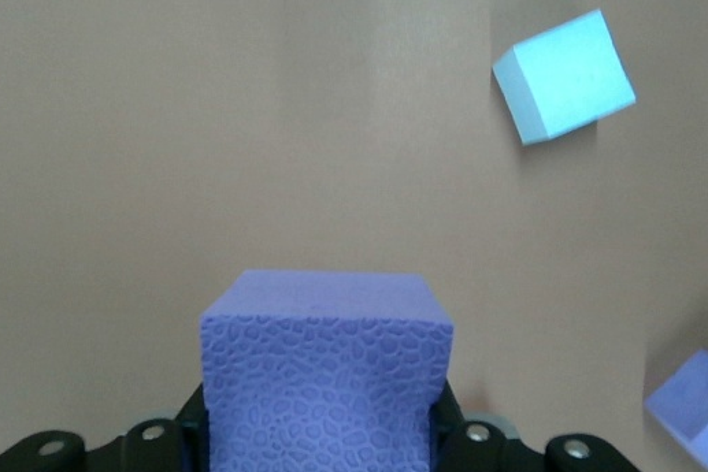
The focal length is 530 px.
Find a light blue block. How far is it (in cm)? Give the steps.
Position in the image: (563, 80)
Edge pixels: (507, 102), (617, 56)
Span in pixels = sqrt((617 - 507)^2 + (102 - 56)^2) = 119 px
Real span ≈ 7.5 cm
Distance from the camera = focal length * real span / span in pixels = 530 * 7.5 / 119 = 33.4 cm
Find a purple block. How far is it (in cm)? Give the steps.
Position in the image: (325, 364)
Edge pixels: (204, 398), (437, 398)
Span in pixels = 437 - 204 = 233 px
Real span ≈ 5.7 cm
Distance from the camera = focal length * real span / span in pixels = 530 * 5.7 / 233 = 13.0 cm
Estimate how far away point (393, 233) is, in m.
0.393
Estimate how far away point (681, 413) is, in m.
0.362
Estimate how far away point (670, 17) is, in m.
0.379
